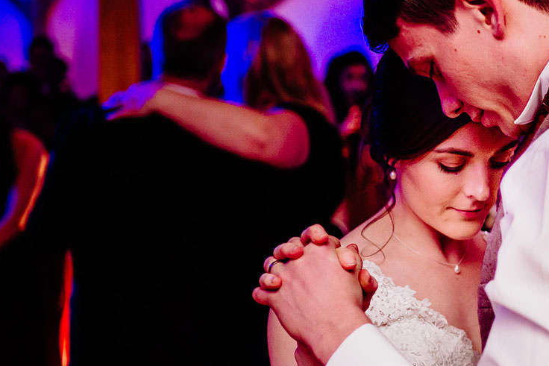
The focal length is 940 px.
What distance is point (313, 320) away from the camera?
875mm

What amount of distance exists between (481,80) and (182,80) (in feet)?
4.55

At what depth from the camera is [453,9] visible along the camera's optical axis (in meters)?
0.92

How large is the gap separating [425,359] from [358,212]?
0.75 m

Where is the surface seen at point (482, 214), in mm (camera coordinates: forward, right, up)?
(1498, 338, -51)

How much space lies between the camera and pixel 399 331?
1.41m

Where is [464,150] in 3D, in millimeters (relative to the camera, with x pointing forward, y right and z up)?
(1442, 297, 51)

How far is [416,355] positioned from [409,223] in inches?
9.8

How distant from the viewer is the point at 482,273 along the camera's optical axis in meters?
0.82

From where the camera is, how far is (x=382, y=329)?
145cm

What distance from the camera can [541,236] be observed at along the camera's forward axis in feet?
2.34

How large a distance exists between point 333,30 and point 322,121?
3.13 feet

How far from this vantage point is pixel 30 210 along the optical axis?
3544 mm

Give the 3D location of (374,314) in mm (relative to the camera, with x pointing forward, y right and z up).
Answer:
(1430, 155, -202)

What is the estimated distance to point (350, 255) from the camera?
0.92 metres

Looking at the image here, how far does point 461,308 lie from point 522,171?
759 mm

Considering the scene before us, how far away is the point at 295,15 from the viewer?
14.6m
